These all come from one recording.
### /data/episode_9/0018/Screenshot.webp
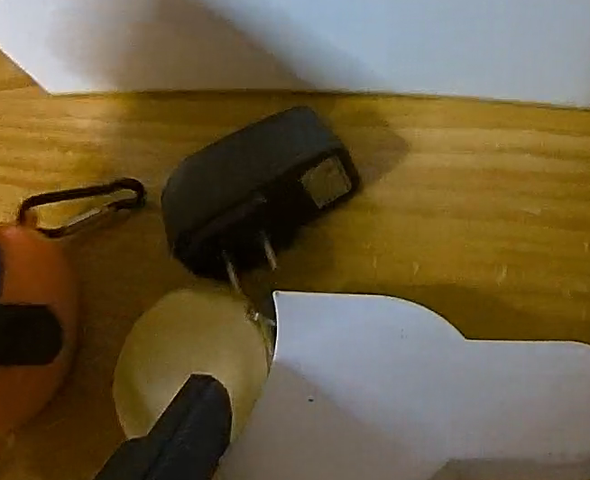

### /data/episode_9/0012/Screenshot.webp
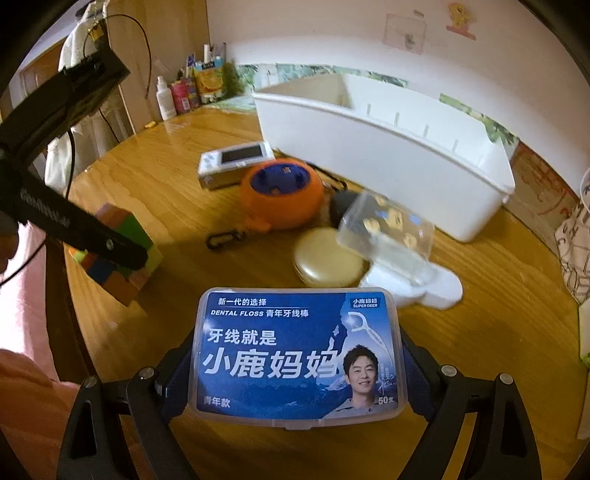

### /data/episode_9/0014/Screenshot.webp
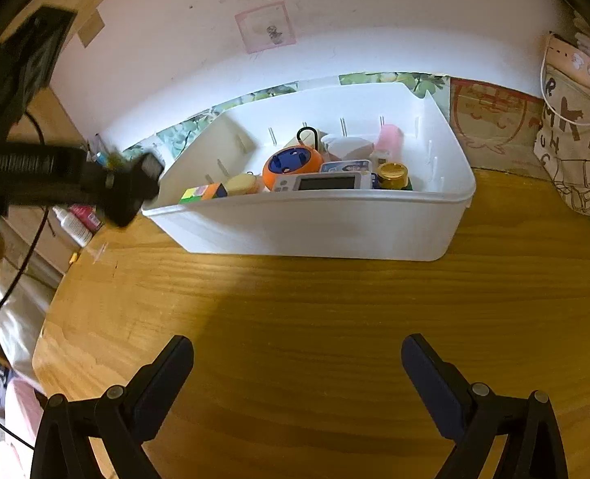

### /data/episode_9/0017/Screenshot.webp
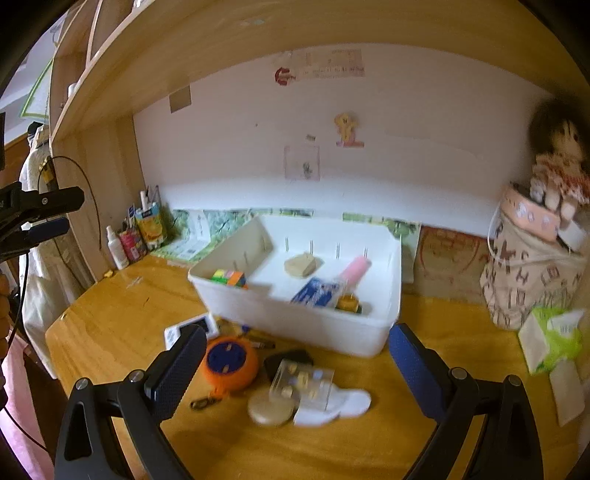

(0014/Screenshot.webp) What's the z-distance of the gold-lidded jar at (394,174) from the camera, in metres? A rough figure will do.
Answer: About 0.22 m.
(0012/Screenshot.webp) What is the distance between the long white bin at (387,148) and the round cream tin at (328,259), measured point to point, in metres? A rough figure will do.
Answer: About 0.12 m.
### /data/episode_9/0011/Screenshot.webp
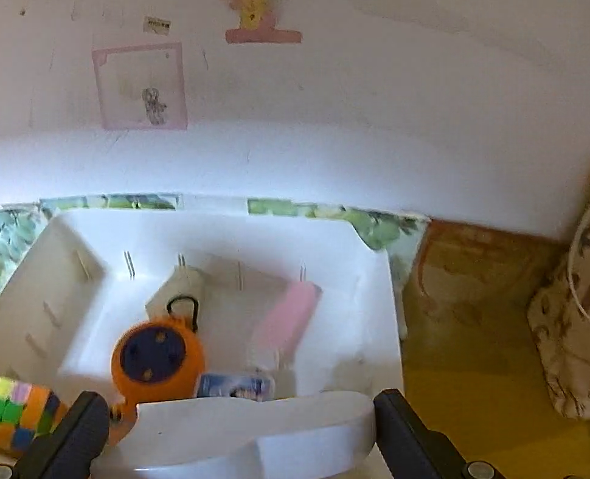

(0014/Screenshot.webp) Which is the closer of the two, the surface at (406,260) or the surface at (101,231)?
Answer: The surface at (406,260).
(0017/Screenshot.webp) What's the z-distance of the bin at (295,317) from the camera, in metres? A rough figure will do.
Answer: About 0.28 m.
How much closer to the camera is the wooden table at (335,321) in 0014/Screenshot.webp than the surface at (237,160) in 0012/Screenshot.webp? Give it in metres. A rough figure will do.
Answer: 0.04 m.
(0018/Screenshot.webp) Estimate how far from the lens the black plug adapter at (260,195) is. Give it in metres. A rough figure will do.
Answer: About 0.16 m.
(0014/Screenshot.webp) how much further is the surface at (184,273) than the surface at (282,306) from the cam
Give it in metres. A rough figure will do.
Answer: About 0.06 m.
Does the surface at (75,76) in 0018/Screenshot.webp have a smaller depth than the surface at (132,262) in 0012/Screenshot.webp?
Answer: No.
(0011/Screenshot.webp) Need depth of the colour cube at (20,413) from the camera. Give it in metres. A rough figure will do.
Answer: About 0.19 m.
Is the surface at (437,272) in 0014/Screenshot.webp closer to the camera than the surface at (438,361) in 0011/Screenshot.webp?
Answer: Yes.
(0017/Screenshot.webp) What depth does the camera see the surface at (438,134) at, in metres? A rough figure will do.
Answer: About 0.29 m.
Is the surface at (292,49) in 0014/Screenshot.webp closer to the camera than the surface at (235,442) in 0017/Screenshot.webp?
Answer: No.
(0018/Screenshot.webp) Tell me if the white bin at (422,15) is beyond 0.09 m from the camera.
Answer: Yes.
